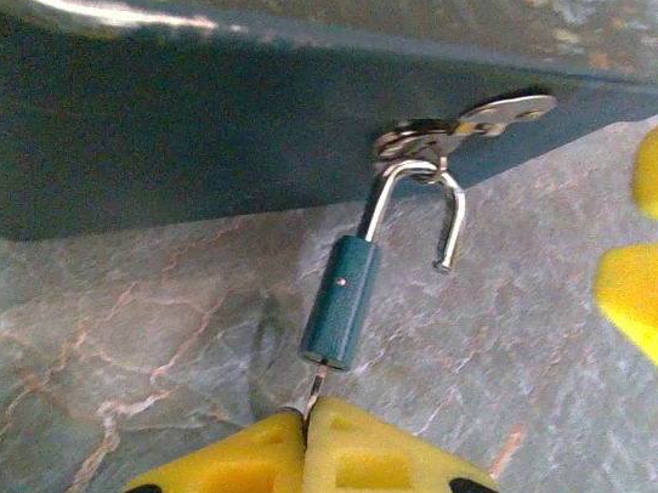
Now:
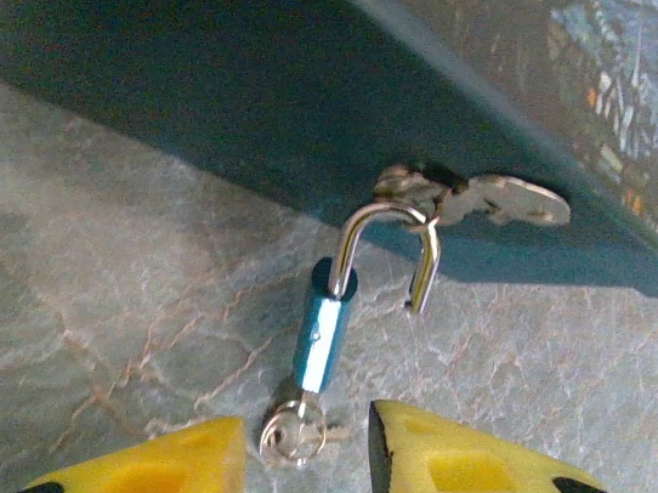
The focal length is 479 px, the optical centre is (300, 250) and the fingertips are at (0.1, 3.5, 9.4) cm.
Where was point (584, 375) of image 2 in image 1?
[599, 286]
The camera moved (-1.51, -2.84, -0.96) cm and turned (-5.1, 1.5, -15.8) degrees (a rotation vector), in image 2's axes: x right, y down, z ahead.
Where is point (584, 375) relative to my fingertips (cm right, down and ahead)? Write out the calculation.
Same point in image 1: (599, 286)
Lens distortion: small
Corrected for the turn = (599, 286) rotated by (5.1, -1.5, 15.8) degrees = (564, 320)
Parallax in y = 320 - 375 = -55 px
Pixels from centre = 320 - 250 = 70 px
Depth = (focal length * move down - pixels from centre * move ahead) / parallax = (479 * (-2.84) - 70 * (-0.96)) / (-55) = (-1360.36 - (-67.2)) / (-55) = -1293.16 / (-55) = 23.5 cm
Right of the camera ~ 14.1 cm
Down from the camera ~ 6.2 cm
From the fingertips = (right, down, depth) - fingertips = (14.1, 6.2, 23.5) - (0.1, 3.5, 9.4) = (14.0, 2.7, 14.1) cm
Is that point where the fingertips would close? no
